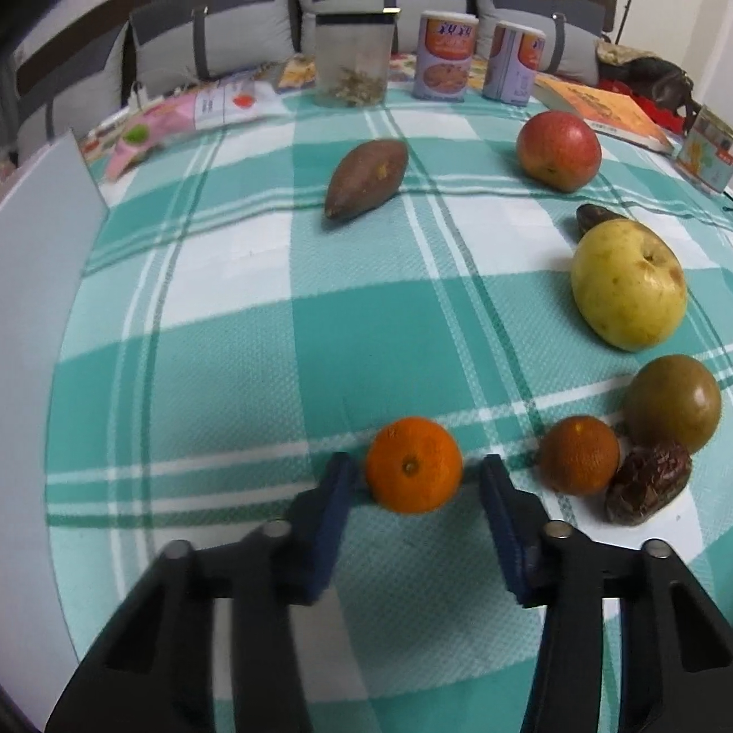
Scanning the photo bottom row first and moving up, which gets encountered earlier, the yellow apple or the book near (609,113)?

the yellow apple

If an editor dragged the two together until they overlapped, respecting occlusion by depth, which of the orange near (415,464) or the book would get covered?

the book

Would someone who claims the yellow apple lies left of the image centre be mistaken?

yes

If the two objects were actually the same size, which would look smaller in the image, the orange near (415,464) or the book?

the book

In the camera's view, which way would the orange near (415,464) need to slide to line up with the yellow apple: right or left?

right

